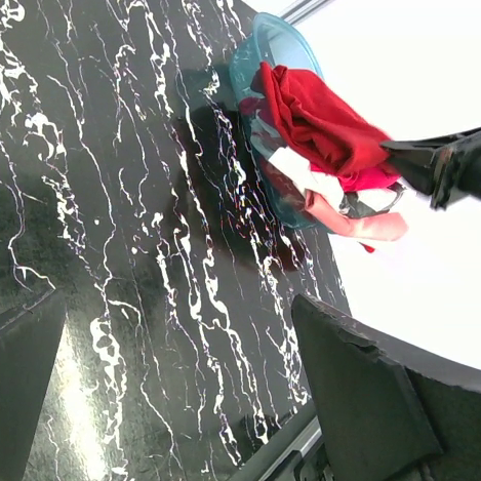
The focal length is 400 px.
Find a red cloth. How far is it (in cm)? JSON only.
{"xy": [317, 123], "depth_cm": 50.9}
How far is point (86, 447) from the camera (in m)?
0.311
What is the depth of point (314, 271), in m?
0.694
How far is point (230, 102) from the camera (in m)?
0.622
